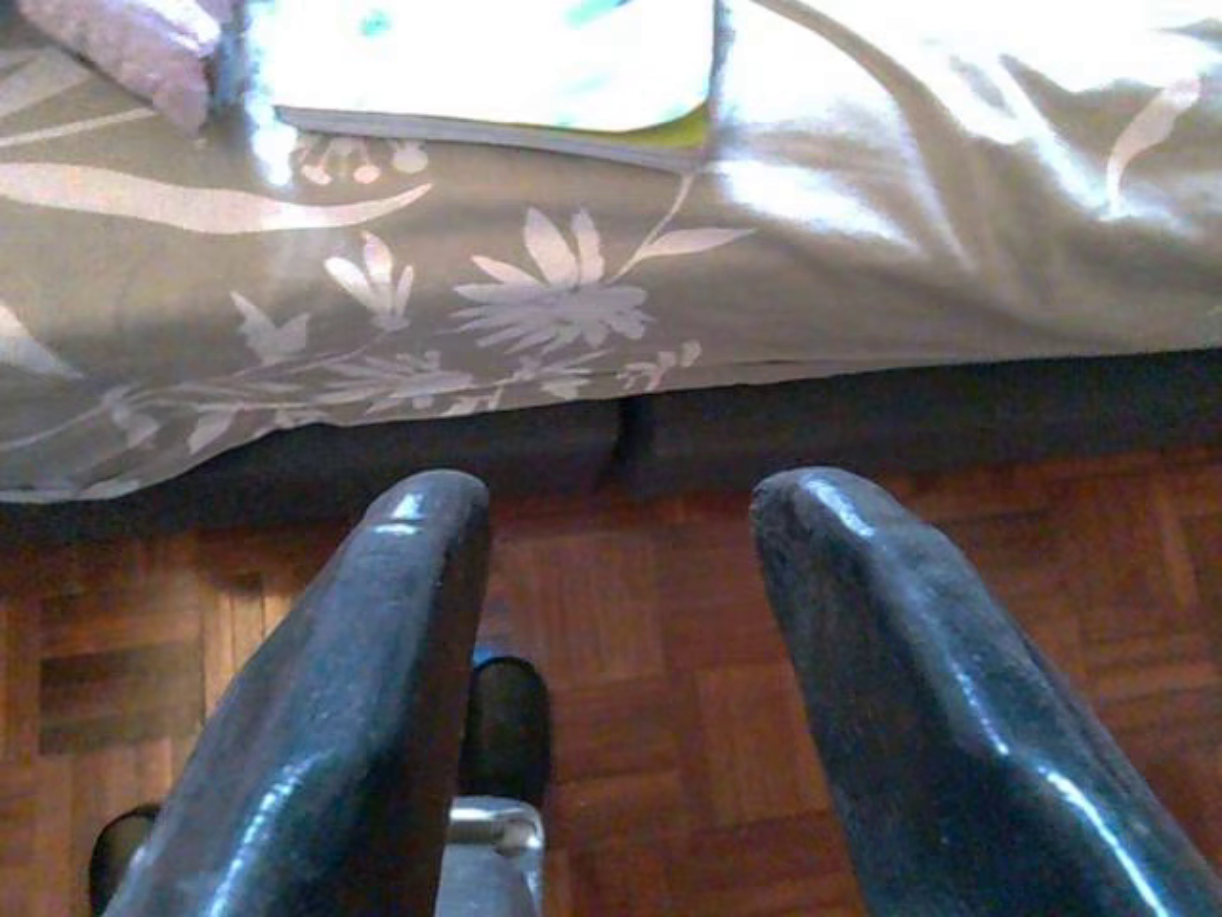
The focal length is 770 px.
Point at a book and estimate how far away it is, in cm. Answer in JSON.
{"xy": [499, 65], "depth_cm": 26.2}
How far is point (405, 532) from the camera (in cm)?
7.3
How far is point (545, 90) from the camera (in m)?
0.26
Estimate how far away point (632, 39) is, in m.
0.27
